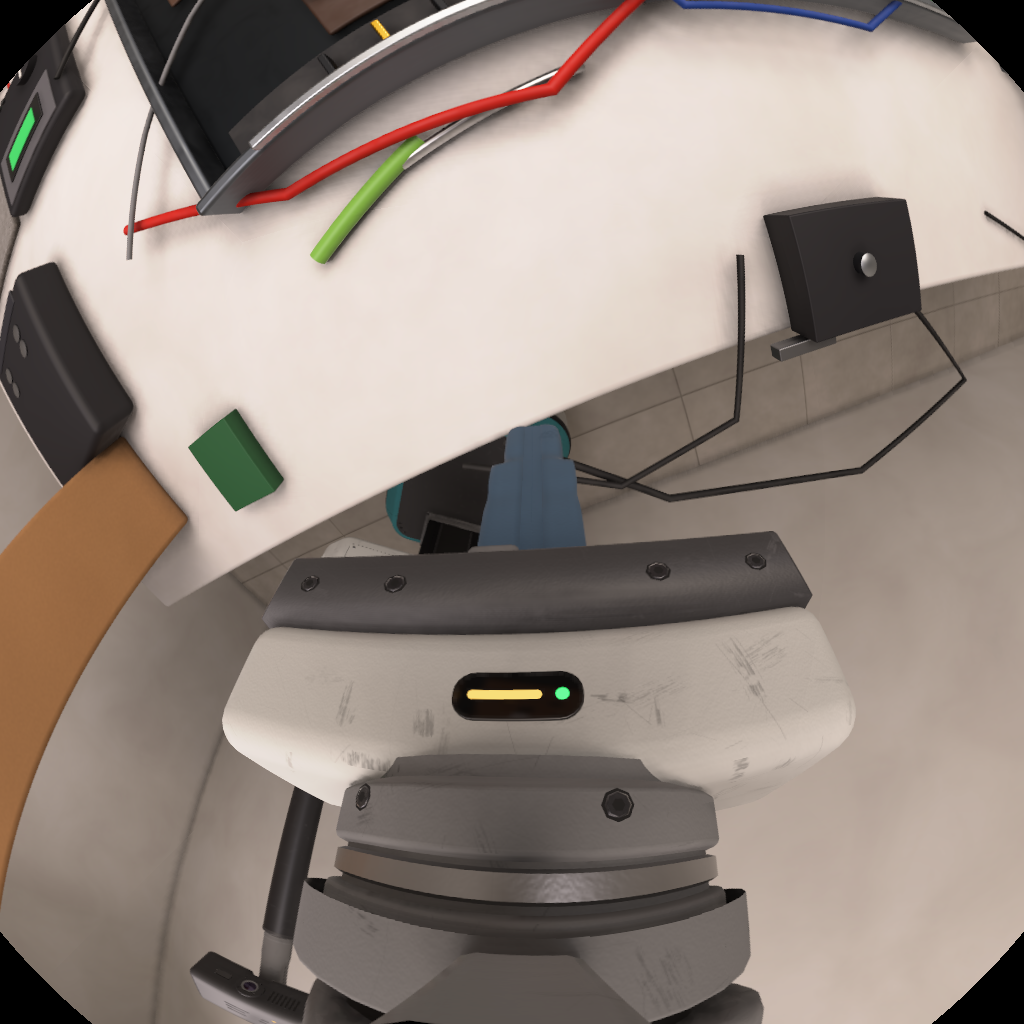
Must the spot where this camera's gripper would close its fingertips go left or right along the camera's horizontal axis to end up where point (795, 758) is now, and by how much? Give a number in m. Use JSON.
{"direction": "right", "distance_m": 0.032}

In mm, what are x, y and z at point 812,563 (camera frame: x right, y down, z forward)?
(738, 127, 782)

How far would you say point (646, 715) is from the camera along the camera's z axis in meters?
0.05

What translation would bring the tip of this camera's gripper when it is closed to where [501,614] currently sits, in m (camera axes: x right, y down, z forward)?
(-0.011, 0.044, -0.095)

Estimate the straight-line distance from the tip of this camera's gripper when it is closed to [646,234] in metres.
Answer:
0.29

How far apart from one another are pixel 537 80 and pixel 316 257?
0.26 meters

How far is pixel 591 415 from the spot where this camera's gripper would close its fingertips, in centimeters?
106.9

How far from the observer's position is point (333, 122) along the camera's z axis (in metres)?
0.21

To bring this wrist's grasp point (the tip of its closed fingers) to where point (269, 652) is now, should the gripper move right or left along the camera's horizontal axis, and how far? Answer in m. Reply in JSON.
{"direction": "left", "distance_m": 0.055}

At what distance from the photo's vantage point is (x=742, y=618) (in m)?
0.06

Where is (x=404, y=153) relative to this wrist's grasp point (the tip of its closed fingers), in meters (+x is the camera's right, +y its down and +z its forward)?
(-0.102, -0.284, 0.076)

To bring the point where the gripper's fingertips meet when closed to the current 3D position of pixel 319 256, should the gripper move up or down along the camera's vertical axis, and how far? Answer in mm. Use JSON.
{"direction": "up", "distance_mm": 217}

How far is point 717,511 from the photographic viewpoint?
106.9 centimetres

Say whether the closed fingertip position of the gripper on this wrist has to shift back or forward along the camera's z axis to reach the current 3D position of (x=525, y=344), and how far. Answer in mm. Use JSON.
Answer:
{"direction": "forward", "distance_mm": 208}

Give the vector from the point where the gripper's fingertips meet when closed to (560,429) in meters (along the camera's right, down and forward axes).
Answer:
(0.112, -0.180, 0.817)

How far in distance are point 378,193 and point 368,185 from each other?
13 millimetres

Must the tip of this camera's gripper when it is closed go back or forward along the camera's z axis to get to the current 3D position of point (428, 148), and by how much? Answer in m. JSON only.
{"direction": "forward", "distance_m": 0.078}

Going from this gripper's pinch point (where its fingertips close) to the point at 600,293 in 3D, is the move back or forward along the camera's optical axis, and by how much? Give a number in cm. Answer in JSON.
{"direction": "forward", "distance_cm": 17.1}

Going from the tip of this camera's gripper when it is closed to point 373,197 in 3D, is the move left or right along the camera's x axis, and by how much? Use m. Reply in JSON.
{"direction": "left", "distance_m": 0.134}
